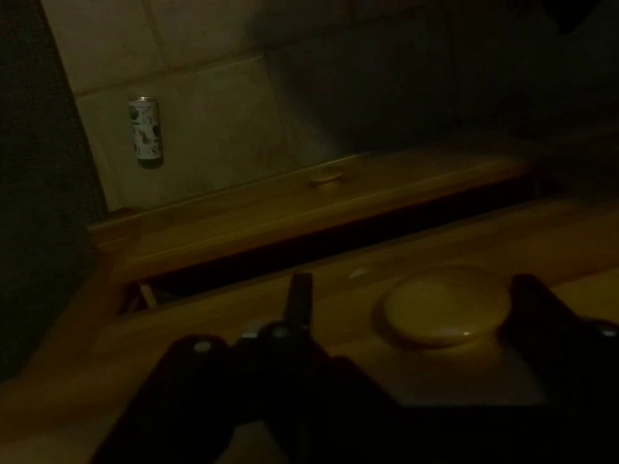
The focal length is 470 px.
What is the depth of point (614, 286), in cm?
18.1
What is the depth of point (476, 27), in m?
0.727
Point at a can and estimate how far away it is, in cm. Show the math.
Location: (146, 131)
Endpoints: (142, 96), (150, 166)
Size in the image = √((150 − 142)² + (166 − 96)²) = 70 px
Actual size ≈ 10.5 cm
Depth = focal length × actual size / size in the image = 470 × 10.5 / 70 = 70.5 cm
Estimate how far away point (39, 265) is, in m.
0.782
